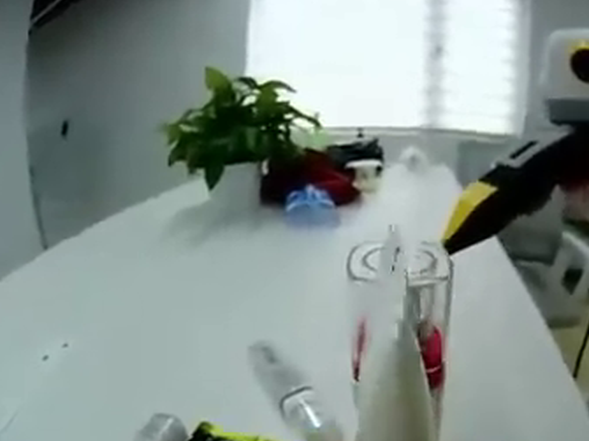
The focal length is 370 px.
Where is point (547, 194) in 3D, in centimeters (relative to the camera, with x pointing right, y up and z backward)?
(15.2, 2.4, -19.2)

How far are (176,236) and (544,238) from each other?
51.65 inches

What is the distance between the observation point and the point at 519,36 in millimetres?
1774

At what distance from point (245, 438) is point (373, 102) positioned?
82.84 inches

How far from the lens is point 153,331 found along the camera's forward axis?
0.424 m

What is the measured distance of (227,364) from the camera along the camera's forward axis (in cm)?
34.5

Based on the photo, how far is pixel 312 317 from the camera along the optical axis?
416mm

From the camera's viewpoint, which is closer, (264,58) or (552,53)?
(552,53)

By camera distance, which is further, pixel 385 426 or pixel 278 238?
pixel 278 238

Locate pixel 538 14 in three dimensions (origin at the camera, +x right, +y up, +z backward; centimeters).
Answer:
(130.8, 137.4, -168.1)

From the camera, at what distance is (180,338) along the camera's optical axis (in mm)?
402

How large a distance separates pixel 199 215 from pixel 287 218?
27.5 cm

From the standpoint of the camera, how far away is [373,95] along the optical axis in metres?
2.098

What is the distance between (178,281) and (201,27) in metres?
2.177

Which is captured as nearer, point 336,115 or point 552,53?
point 552,53

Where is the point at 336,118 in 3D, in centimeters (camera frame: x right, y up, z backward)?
(22.2, 61.2, -217.7)

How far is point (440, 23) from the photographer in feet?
6.215

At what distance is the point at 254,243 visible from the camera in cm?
69.8

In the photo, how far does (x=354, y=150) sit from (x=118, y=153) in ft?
6.099

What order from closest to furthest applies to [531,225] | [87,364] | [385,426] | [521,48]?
[385,426]
[87,364]
[531,225]
[521,48]

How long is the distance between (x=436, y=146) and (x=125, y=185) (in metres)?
2.096

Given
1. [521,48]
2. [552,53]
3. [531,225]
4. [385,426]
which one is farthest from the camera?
[521,48]

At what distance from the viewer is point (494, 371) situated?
0.278 meters
